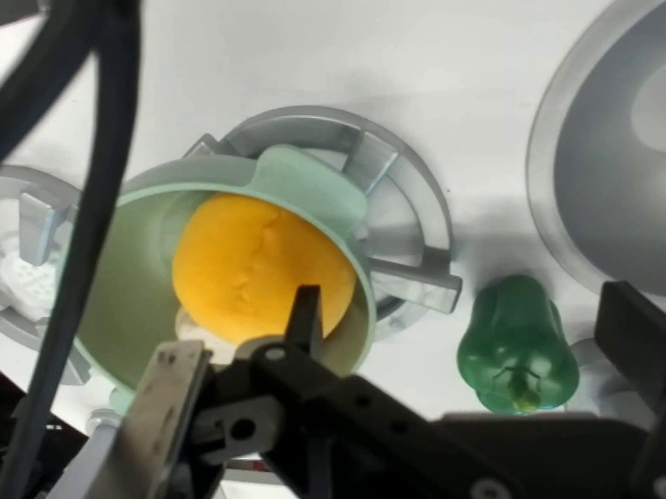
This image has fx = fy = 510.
Estimate the distance from the camera to the spot at pixel (499, 102). Around 199 mm.
In three-dimensional space, how far apart are the spot at pixel (270, 165) and the spot at pixel (563, 121)? Around 119 mm.
Estimate the camera's range to the spot at pixel (586, 82). Around 187 mm.
Looking at this photo, what's the depth of the spot at pixel (254, 109)? Around 225 mm.
Estimate the camera's range to the spot at pixel (643, 86). Around 192 mm.
Is the spot at pixel (270, 165) less than 80 mm out from the lens? No.
Any idea how far the spot at pixel (499, 102) is from the spot at pixel (643, 86)? Around 56 mm.
